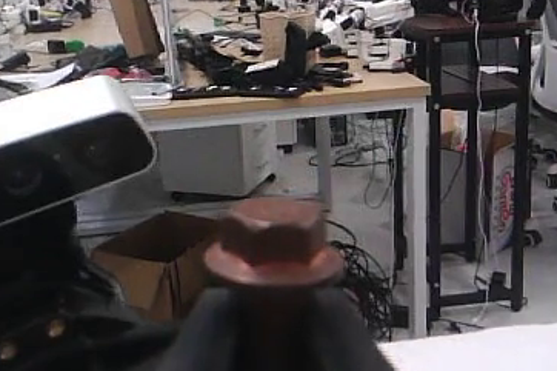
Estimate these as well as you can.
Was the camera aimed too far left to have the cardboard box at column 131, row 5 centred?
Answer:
no
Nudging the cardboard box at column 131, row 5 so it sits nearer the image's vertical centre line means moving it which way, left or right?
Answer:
right
